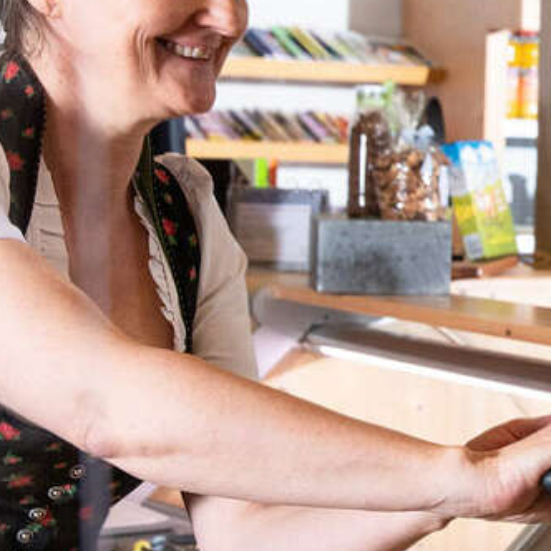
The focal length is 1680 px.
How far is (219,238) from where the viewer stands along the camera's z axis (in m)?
1.18

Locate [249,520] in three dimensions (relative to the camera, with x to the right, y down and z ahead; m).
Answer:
(-0.02, 0.17, 1.20)

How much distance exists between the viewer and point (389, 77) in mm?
5635

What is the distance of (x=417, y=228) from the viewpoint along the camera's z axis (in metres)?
2.32

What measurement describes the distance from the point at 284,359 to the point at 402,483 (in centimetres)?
162

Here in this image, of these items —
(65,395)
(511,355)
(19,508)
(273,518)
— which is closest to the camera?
(65,395)

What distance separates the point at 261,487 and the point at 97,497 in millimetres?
192

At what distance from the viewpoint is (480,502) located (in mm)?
856

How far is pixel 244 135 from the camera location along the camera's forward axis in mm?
5622

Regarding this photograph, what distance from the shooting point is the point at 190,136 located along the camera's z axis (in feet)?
17.4

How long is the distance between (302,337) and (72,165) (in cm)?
153

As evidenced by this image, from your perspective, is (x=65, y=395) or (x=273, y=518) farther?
(x=273, y=518)

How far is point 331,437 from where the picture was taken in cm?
86

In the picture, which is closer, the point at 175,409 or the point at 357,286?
the point at 175,409

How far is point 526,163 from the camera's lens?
228 inches

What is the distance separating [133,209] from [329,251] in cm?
124

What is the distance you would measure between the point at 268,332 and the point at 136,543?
0.48m

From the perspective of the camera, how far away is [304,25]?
20.1ft

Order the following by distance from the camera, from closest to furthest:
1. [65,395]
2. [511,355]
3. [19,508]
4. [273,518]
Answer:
[65,395] → [19,508] → [273,518] → [511,355]

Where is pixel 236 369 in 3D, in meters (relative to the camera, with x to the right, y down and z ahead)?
(-0.03, 0.07, 1.20)

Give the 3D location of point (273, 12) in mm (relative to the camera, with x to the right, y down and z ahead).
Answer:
(-8, -956, 6103)

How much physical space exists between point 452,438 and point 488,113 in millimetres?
3324
